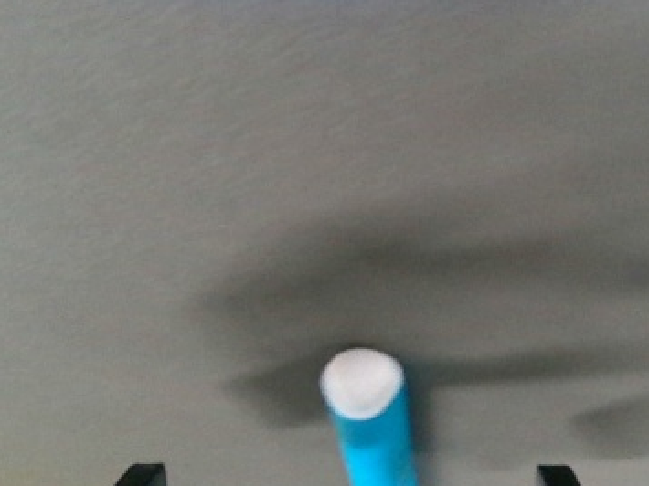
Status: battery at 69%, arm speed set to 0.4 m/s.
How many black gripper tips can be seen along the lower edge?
Two
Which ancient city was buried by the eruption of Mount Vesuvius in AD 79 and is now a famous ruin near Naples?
Pompeii
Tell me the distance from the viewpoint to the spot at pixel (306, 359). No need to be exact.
Maybe 14 cm.
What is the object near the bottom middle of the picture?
It is a blue cylinder with a white, rounded end.
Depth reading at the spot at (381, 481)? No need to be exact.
Somewhere near 15 cm.
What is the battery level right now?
69%
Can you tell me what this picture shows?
A blue cylinder with a white end is on a plain grey surface, with soft shadows around it and two dark gripper tips at the bottom edge.
